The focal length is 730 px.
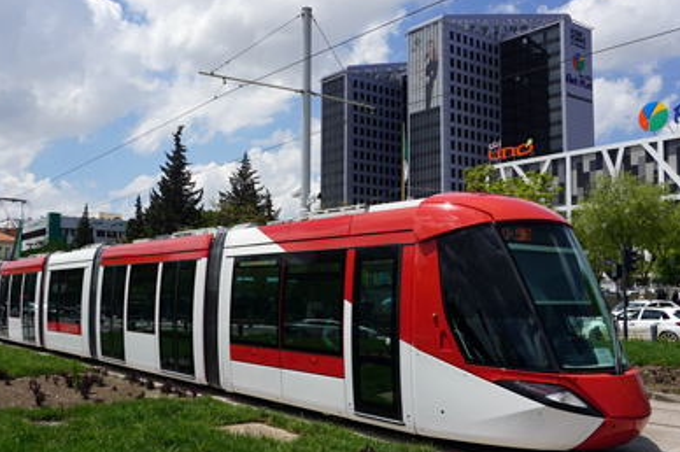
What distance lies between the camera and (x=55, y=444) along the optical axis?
808 cm

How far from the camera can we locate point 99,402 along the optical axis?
11.4 meters

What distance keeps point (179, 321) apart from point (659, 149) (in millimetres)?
76946

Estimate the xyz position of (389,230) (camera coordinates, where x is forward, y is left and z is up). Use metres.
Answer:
(9.68, -0.66, -0.06)

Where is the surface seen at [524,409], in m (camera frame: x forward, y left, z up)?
(7.98, -2.01, -2.00)

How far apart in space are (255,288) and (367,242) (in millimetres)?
2832

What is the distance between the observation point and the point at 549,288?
8.37 meters

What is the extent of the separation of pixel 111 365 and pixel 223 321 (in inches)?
274

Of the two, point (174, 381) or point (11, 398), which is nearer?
point (11, 398)

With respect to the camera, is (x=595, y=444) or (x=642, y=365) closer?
(x=595, y=444)

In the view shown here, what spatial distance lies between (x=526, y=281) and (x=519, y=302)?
264 mm

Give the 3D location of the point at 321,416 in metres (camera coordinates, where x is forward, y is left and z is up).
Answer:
(11.40, 0.29, -3.00)

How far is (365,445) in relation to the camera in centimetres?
814

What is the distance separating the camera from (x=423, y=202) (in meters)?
9.59

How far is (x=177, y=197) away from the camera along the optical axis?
213 feet

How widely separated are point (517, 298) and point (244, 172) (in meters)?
61.7

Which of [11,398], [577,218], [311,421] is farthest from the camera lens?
[577,218]

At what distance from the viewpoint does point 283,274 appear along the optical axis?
1138 cm

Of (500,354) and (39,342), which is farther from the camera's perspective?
(39,342)

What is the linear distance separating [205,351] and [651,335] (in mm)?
20044

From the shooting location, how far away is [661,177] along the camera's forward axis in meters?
80.2

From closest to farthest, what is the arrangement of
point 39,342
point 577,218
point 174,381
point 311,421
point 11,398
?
point 311,421
point 11,398
point 174,381
point 39,342
point 577,218

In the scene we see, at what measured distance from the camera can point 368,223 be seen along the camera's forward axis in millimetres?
10119
